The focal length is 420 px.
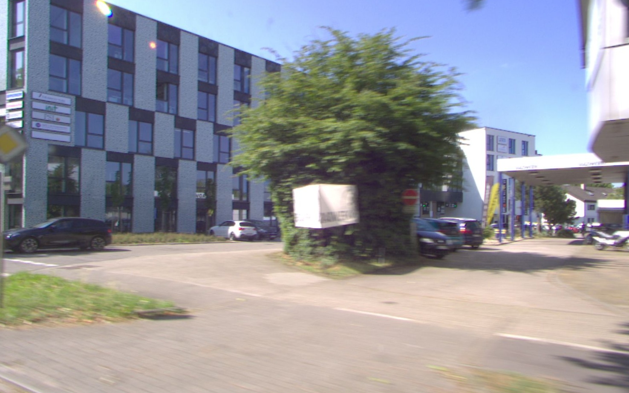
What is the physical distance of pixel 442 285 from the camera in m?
9.83

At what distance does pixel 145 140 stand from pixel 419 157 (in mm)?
28241

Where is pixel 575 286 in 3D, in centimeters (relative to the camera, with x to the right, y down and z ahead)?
(601, 200, 968)

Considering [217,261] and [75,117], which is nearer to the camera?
[217,261]

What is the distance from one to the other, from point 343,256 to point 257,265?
3.18 meters

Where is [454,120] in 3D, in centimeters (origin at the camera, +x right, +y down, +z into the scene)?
(505, -265, 1535)

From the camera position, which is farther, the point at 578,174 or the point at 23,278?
the point at 578,174

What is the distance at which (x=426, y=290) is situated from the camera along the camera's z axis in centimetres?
918

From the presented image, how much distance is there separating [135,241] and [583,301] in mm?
21720

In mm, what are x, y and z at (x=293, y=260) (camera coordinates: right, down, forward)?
(-724, 2166, 14616)

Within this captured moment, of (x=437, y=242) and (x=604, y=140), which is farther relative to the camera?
(x=437, y=242)

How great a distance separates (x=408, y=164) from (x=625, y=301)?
9385 millimetres

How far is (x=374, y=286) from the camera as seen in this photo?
977 centimetres

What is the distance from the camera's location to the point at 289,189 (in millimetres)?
15168

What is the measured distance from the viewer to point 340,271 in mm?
11794

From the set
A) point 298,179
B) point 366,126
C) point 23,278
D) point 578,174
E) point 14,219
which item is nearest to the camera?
point 23,278

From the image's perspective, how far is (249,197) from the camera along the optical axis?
143 feet

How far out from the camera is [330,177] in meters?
15.0

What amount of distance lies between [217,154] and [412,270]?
122 ft

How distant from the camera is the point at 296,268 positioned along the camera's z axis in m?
12.5

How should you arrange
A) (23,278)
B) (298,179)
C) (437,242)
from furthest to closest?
1. (437,242)
2. (298,179)
3. (23,278)

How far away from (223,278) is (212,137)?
1263 inches

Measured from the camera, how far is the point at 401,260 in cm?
1445
